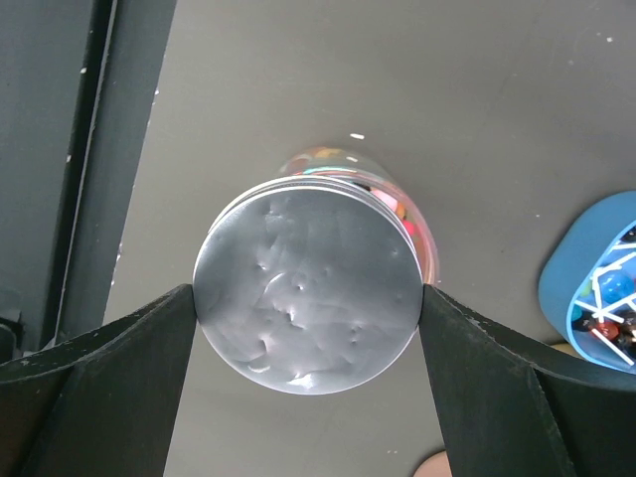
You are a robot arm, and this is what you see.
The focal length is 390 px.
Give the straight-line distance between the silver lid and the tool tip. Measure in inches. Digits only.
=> 0.5
